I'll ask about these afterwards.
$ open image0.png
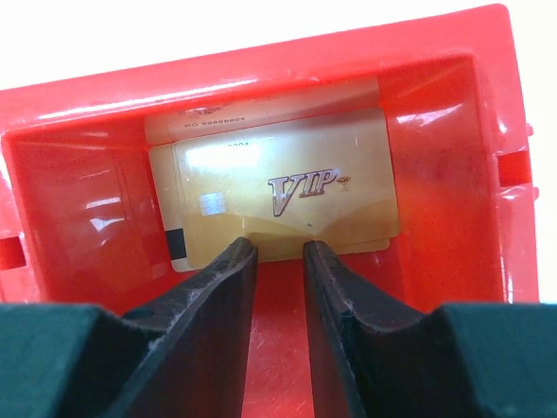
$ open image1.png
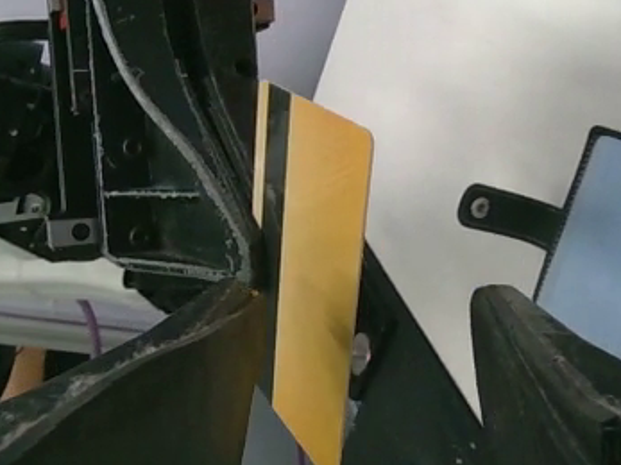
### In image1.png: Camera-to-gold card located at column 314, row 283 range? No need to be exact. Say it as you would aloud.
Sixteen centimetres.

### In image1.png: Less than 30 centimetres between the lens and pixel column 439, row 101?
No.

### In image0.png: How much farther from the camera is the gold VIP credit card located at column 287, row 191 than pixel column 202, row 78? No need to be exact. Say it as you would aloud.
Five centimetres.

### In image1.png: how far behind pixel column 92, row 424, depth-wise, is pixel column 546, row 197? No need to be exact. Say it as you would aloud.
Twenty-five centimetres.

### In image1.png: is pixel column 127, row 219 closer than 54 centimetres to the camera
Yes.

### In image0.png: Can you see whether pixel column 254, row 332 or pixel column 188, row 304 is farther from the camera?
Pixel column 254, row 332.

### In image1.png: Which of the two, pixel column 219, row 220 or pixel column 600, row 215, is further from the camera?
Pixel column 600, row 215.

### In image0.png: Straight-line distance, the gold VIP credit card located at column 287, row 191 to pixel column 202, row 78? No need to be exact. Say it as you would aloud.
Six centimetres.

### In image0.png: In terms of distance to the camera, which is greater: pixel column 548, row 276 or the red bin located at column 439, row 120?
Pixel column 548, row 276.

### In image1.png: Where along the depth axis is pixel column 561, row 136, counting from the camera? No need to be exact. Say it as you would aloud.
Thirty-three centimetres.

